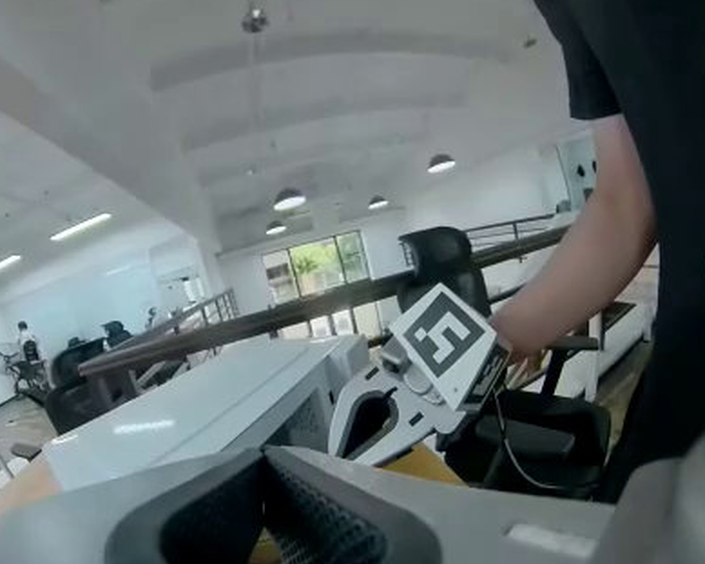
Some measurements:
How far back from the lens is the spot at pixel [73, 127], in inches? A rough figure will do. 33 in
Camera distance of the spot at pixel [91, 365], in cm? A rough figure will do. 71 cm
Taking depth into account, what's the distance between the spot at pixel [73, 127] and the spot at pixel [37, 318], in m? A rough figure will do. 5.46 m
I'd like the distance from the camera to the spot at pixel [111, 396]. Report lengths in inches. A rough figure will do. 30 in
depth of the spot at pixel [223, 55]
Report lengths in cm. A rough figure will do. 240 cm
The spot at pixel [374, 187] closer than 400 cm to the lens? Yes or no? no
